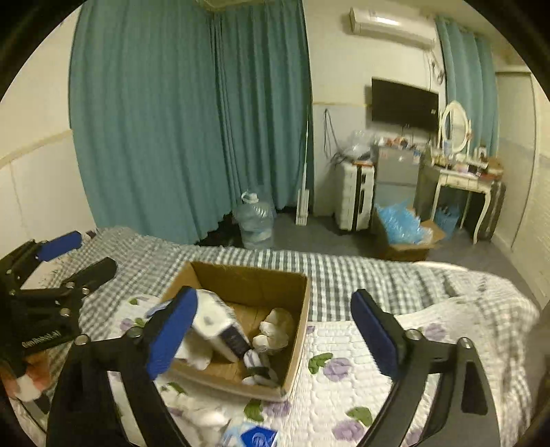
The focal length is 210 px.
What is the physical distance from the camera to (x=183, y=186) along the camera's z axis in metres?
1.431

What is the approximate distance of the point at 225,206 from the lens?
6.887 feet

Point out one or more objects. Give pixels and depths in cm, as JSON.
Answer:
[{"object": "bed", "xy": [361, 272], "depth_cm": 43.8}, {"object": "cardboard box", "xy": [299, 332], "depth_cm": 23.8}]

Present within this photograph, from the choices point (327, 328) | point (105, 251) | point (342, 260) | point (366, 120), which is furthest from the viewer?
point (366, 120)

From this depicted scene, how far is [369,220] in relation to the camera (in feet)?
5.404

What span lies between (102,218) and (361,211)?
1748mm

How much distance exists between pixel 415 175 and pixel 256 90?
1.603 meters

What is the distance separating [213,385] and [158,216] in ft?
3.937

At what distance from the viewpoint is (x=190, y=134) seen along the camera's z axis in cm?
142.0

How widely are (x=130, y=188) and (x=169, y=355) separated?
1168 mm

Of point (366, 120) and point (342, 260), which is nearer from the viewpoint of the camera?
point (342, 260)

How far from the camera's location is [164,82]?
1.004 metres

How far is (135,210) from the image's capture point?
3.271 feet

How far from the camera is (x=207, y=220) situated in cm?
177.9

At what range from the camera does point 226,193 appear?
6.945 ft

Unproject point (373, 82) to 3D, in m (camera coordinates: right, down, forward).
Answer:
(0.855, -1.284, 1.352)

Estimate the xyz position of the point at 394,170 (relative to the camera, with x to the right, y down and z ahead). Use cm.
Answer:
(94.0, -48.1, 142.2)

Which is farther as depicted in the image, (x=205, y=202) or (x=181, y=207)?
(x=205, y=202)
